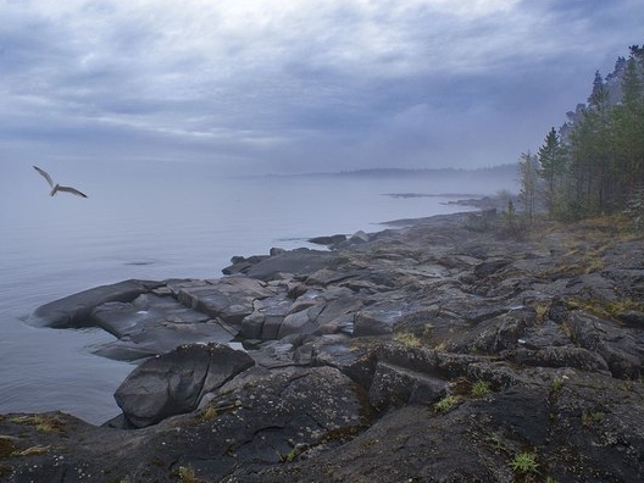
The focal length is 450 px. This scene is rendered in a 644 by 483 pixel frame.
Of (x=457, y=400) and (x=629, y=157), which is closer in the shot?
(x=457, y=400)

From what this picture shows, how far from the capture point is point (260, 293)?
3750cm

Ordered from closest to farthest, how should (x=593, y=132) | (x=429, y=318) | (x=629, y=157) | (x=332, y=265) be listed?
1. (x=429, y=318)
2. (x=332, y=265)
3. (x=629, y=157)
4. (x=593, y=132)

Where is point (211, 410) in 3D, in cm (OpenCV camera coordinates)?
(-283, 432, 1150)

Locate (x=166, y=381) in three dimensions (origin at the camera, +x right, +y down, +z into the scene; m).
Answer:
(-6.06, 5.44, 17.46)

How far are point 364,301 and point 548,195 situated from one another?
200ft

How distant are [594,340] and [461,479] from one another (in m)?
7.77

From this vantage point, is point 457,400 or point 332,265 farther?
point 332,265

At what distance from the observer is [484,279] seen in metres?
28.3

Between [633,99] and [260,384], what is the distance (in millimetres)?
69834

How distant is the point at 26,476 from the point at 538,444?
10937 mm

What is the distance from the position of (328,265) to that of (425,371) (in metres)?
34.7

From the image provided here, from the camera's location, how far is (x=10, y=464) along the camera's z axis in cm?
1025

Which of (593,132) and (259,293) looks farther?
(593,132)

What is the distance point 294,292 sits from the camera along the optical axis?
36.4 m

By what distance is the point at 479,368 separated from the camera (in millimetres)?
11497

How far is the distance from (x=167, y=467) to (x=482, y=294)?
1974 cm

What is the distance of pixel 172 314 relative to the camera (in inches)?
1345

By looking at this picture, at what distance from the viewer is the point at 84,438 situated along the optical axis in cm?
1203

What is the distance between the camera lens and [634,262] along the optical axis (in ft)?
76.2

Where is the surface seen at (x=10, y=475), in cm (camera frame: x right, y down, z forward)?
(-697, 523, 993)

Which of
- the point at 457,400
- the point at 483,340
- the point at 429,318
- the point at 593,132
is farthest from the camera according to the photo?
the point at 593,132

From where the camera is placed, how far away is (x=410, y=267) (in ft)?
130
